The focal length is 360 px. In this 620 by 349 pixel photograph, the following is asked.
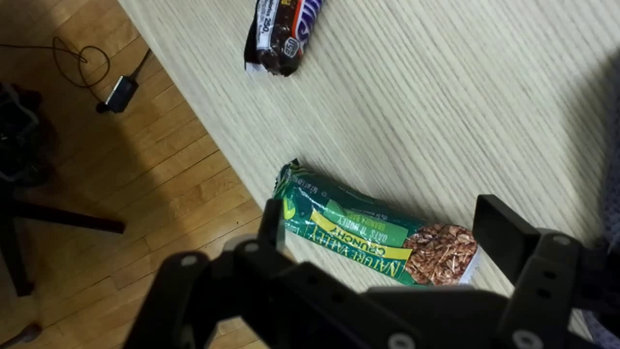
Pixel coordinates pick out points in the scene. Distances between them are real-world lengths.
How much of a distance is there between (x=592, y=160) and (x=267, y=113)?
21.0cm

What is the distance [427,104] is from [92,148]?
1124mm

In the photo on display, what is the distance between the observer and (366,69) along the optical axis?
0.237 metres

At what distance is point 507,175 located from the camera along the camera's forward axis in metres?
0.230

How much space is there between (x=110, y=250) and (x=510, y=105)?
121.0cm

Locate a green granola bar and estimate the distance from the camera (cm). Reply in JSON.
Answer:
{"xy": [358, 232], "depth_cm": 22.9}

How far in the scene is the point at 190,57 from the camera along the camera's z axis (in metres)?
0.261

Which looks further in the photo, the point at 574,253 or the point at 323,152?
the point at 323,152

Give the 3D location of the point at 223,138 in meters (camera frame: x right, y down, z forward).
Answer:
(-0.068, -0.027, 0.268)

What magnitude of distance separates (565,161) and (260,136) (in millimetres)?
200

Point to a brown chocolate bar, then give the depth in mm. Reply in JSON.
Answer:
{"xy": [286, 34], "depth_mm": 207}

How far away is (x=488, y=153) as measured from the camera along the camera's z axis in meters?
0.230

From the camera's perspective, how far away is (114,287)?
113.5cm

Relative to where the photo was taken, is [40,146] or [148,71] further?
[40,146]

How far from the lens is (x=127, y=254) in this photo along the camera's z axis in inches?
43.46

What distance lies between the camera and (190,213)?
1030mm

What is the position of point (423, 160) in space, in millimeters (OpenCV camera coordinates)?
(75, -9, 240)

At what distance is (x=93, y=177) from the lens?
1091 millimetres
